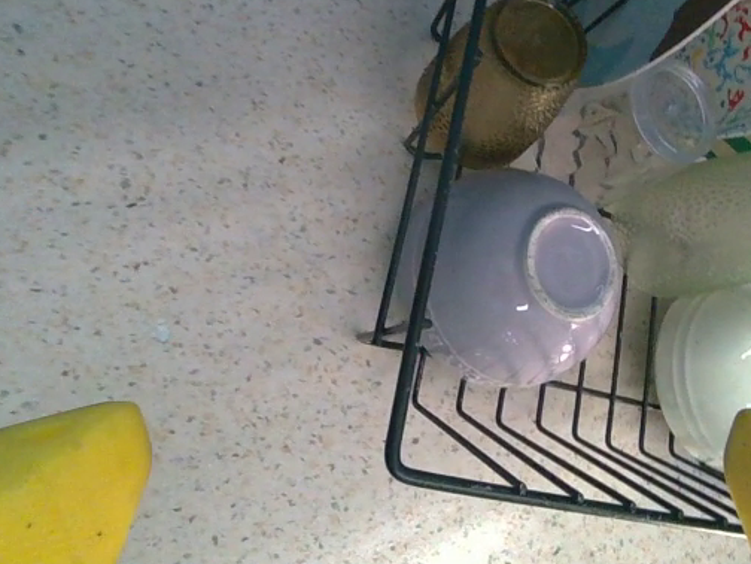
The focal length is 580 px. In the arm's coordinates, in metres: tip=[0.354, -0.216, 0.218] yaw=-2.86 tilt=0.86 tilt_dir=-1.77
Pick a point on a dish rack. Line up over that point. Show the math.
Dish rack: at (580, 442)
Going straight down, the gripper lands at: (228, 399)
Error right in the picture ~ 0.207 m
Error up in the picture ~ -0.027 m
Picture right, in the arm's axes = (cos(yaw), sin(yaw)) = (cos(-2.86), sin(-2.86)) = (-0.961, -0.278)
Picture up, in the arm's axes = (-sin(yaw), cos(yaw)) = (0.278, -0.961)
Move = error right * picture right + error up * picture up = 0.207 * (-0.961, -0.278) + (-0.027) * (0.278, -0.961) = (-0.206, -0.032) m
New position = tip + move = (0.354, -0.216) + (-0.206, -0.032) = (0.148, -0.248) m
Length of the move = sqrt((-0.206)**2 + (-0.032)**2) = 0.208 m
Lined up already (within 0.02 m)? 0.208 >= 0.02, so no
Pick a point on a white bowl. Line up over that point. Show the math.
White bowl: at (735, 351)
Going straight down, the gripper lands at: (228, 399)
Error right in the picture ~ 0.266 m
Error up in the picture ~ 0.026 m
Picture right, in the arm's axes = (cos(yaw), sin(yaw)) = (cos(-2.86), sin(-2.86)) = (-0.961, -0.278)
Picture up, in the arm's axes = (-sin(yaw), cos(yaw)) = (0.278, -0.961)
Move = error right * picture right + error up * picture up = 0.266 * (-0.961, -0.278) + 0.026 * (0.278, -0.961) = (-0.248, -0.099) m
New position = tip + move = (0.354, -0.216) + (-0.248, -0.099) = (0.106, -0.315) m
Length of the move = sqrt((-0.248)**2 + (-0.099)**2) = 0.267 m
Lined up already (within 0.02 m)? 0.267 >= 0.02, so no
